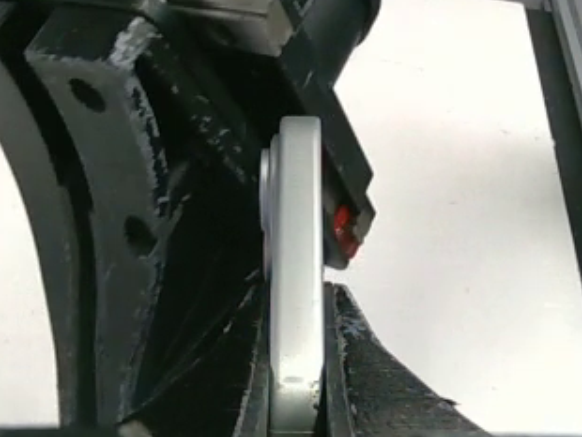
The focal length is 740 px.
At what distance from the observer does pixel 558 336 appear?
1.577 feet

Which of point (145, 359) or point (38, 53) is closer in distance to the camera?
point (38, 53)

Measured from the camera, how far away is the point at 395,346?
463 millimetres

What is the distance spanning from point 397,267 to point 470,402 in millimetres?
106

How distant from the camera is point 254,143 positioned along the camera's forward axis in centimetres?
15.6

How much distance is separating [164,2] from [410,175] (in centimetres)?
45.4

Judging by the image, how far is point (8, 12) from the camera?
0.14 meters

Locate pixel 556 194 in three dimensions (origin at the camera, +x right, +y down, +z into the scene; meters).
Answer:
(0.208, -0.019, 0.571)

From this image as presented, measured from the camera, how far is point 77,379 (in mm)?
171

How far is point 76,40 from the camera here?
0.13m

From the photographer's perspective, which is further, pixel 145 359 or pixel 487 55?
pixel 487 55

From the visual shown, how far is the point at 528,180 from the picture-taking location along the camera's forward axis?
22.73 inches

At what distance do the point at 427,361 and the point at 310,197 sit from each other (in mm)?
355

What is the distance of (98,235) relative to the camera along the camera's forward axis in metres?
0.16

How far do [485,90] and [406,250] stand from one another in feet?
0.69

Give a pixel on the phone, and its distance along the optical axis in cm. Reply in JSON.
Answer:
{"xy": [299, 263], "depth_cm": 11.5}

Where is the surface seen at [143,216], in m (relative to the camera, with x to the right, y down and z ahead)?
(-0.029, 0.000, 0.146)

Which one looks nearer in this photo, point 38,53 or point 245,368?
point 245,368
